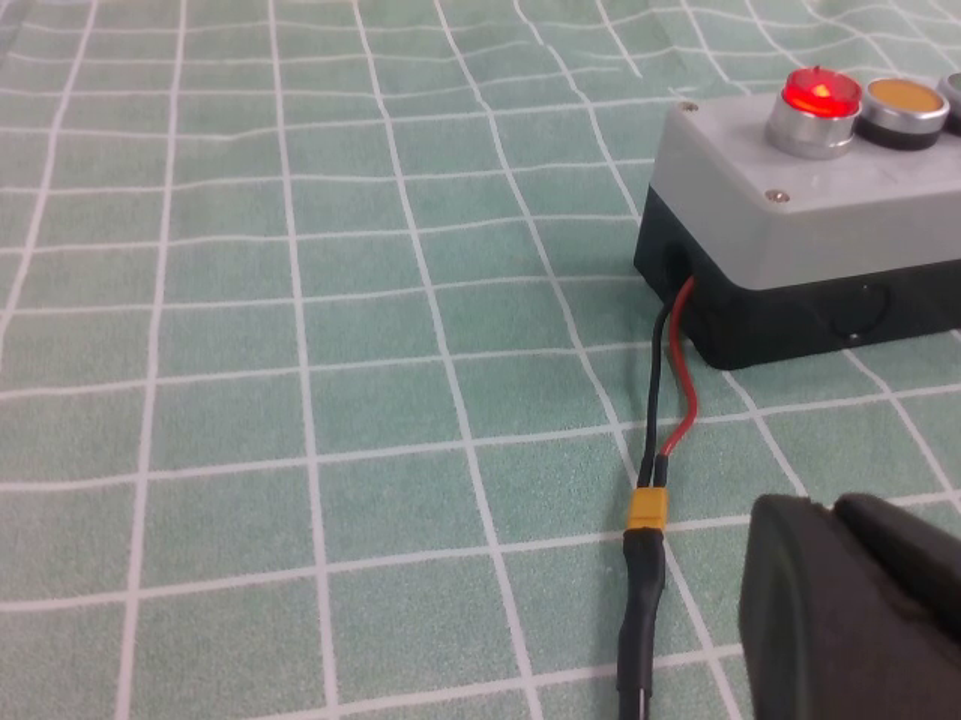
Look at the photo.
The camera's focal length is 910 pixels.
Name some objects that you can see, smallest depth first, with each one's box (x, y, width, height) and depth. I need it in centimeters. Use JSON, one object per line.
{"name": "black cable", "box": [617, 526, 50, 194], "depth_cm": 25.1}
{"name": "black cable", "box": [637, 296, 37, 192], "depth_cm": 27.8}

